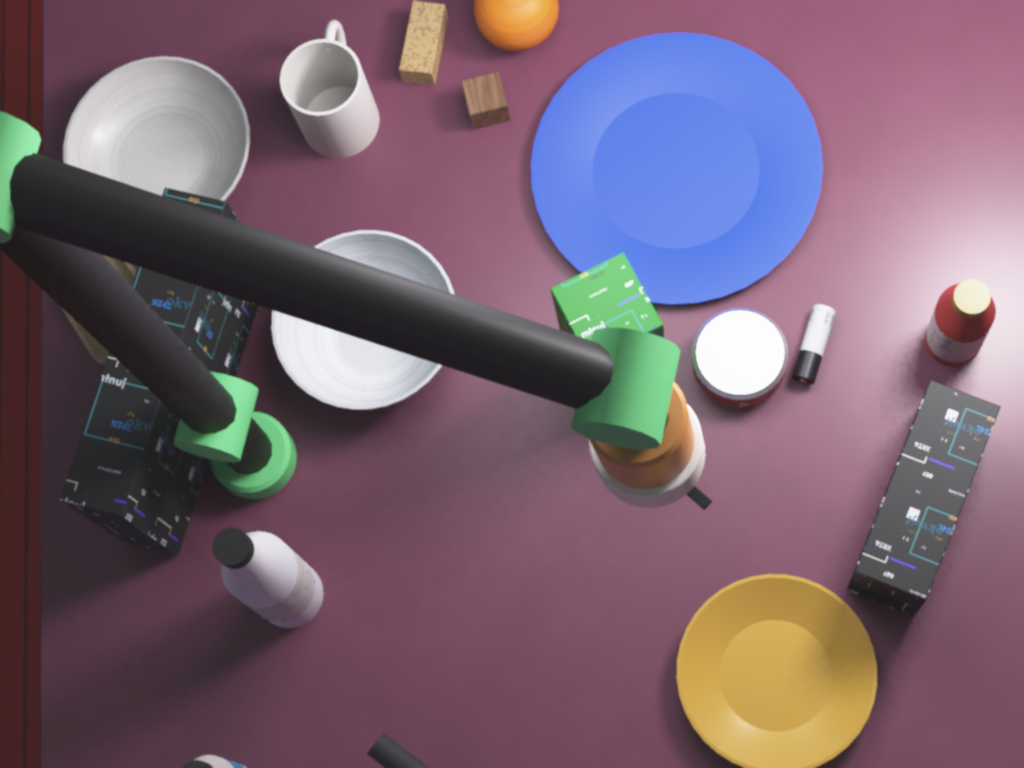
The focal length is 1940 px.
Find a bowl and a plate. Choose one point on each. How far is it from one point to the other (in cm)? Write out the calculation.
Bowl: at (162, 128), depth ~ 186.5 cm
Plate: at (678, 165), depth ~ 180.7 cm
Difference in the image plane ~ 49.3 cm
Depth difference = 186.5 - 180.7 = 5.8 cm
Straight-line distance = sqrt(difference in the image plane**2 + depth difference**2) = sqrt(49.3**2 + 5.8**2) = 49.6 cm
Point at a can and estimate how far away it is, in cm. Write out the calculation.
Position in the image: (739, 357)
Opposite edges: (740, 308), (740, 407)
Span in pixels = 407 - 308 = 99 px
Real span ~ 8.9 cm
Depth = focal length * real span / span in pixels = 1940 * 8.9 / 99 = 174.4 cm
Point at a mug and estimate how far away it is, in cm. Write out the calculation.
Position in the image: (327, 87)
Opposite edges: (304, 44), (358, 152)
Span in pixels = sqrt((358 - 304)**2 + (152 - 44)**2) = 121 px
Real span ~ 11.7 cm
Depth = focal length * real span / span in pixels = 1940 * 11.7 / 121 = 187.6 cm
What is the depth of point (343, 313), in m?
1.15
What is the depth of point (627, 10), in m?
1.86
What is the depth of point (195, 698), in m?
1.72
